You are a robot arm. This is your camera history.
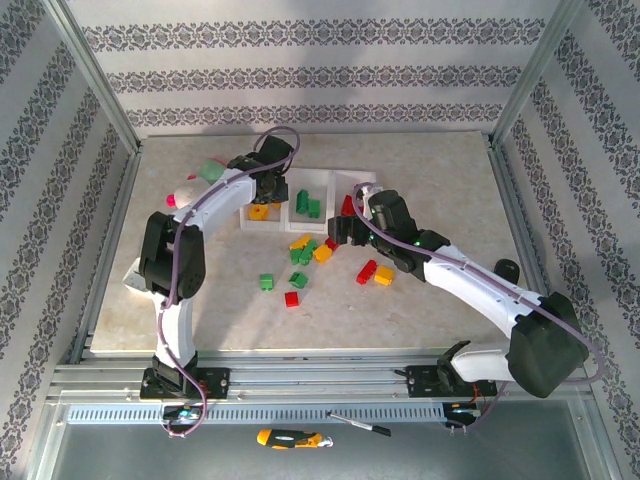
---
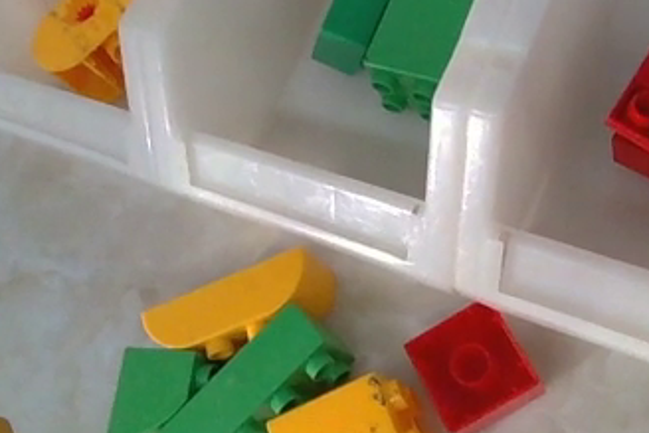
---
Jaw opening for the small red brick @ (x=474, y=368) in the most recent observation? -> 0.032 meters
